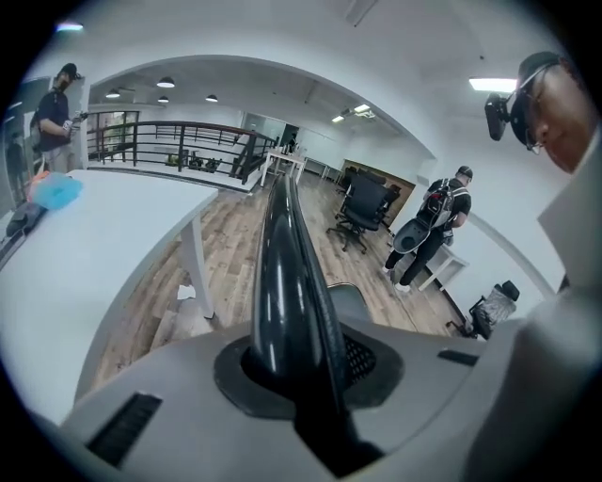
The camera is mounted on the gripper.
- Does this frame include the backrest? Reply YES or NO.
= YES
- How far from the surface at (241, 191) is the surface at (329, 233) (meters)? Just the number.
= 1.71
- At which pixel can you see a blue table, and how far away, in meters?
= No blue table in view
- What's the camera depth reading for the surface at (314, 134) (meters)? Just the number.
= 5.66
